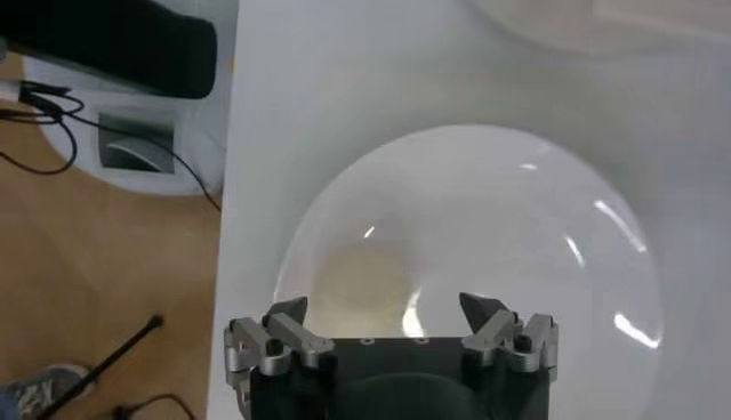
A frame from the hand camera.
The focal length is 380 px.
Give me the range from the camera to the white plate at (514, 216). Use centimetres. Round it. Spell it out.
thirty-one centimetres
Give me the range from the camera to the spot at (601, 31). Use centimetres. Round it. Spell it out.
thirty-one centimetres
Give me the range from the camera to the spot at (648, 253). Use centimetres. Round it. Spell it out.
twenty-nine centimetres
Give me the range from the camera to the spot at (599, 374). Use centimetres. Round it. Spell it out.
thirty-one centimetres
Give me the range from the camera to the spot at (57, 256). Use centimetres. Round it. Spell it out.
one hundred seven centimetres
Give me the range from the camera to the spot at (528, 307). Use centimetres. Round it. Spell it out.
thirty-two centimetres
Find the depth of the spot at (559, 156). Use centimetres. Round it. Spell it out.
twenty-nine centimetres
